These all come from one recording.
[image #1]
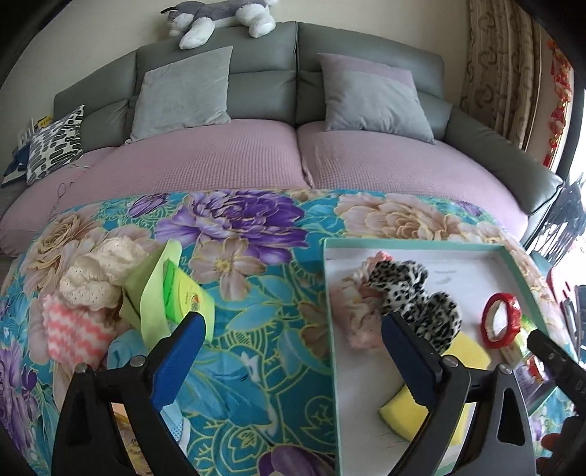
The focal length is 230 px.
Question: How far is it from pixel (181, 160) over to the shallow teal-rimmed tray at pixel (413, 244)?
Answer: 47.1 centimeters

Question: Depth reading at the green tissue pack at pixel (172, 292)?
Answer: 14.2 centimeters

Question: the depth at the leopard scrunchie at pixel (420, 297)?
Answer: 15.7 centimeters

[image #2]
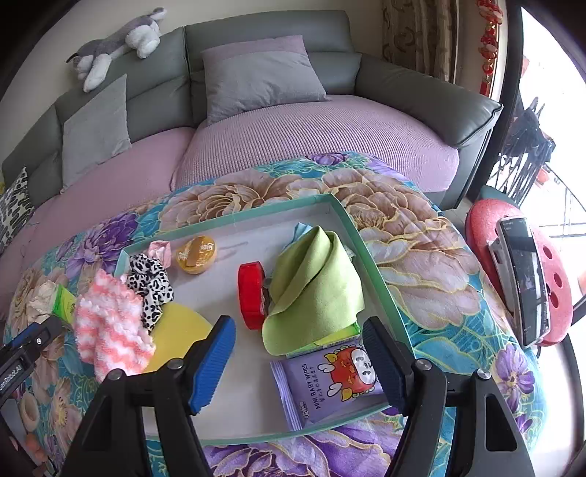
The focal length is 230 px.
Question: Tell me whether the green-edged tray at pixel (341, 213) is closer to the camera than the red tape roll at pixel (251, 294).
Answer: no

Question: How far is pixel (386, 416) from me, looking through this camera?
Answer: 14.5 centimeters

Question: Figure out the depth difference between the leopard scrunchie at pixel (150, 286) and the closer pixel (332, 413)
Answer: 3.7 centimeters

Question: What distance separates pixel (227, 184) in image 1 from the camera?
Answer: 36.5 centimeters

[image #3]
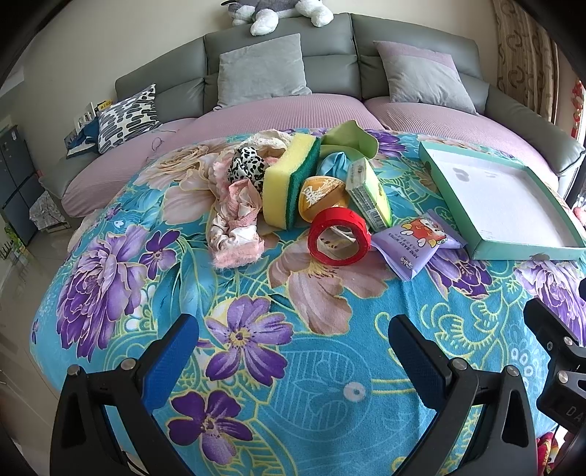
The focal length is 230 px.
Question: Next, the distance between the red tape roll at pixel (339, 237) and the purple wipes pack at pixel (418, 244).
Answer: 7.9 centimeters

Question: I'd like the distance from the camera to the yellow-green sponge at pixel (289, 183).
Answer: 18.4 centimeters

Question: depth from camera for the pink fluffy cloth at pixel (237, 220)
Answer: 21.4 centimeters

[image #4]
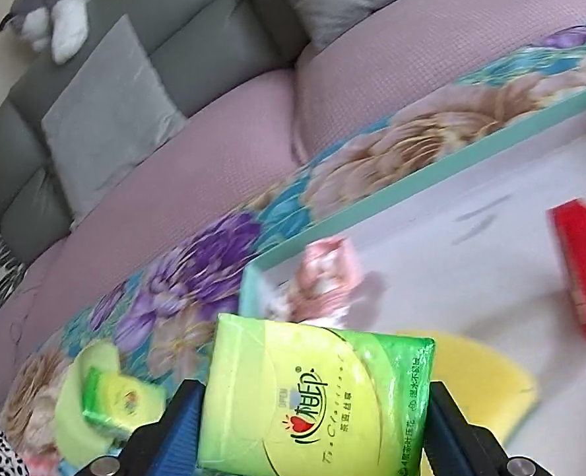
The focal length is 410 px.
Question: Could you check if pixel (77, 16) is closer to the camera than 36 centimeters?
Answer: no

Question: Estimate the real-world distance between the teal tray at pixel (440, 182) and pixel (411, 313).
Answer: 8.3 centimeters

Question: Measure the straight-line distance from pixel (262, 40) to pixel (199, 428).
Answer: 94.3 centimeters

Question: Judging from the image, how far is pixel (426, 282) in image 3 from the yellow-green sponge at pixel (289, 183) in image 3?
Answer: 15.0 centimeters

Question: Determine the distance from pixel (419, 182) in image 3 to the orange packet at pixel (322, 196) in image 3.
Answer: 17.4 centimeters

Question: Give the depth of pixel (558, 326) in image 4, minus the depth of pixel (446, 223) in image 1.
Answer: -14.7 centimeters

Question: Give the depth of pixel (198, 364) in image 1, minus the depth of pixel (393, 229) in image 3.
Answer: -4.8 centimeters

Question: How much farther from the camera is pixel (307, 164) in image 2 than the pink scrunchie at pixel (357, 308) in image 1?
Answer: 19.5 centimeters

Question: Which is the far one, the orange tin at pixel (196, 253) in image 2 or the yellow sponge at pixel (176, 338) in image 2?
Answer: the orange tin

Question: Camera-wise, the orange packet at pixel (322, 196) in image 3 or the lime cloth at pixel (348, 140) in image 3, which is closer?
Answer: the orange packet

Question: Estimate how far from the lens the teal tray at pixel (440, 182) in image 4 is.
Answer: 23.6 centimeters

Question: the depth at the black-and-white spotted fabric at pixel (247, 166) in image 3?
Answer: 24.4 centimeters

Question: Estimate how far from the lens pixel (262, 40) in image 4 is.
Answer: 88.2 centimeters

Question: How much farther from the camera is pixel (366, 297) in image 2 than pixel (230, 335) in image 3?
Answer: 4.1 centimeters

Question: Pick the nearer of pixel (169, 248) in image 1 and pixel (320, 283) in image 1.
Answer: pixel (169, 248) in image 1

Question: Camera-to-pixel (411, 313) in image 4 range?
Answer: 20.9 centimeters

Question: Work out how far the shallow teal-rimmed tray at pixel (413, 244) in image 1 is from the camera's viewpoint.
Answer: 22.6 centimeters

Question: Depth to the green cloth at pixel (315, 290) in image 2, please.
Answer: 15.6 centimeters

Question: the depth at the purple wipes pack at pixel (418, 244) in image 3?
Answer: 18.0 centimeters

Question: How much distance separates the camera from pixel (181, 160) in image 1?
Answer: 42.4 centimeters

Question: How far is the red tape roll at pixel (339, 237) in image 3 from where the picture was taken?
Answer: 22.4 centimeters

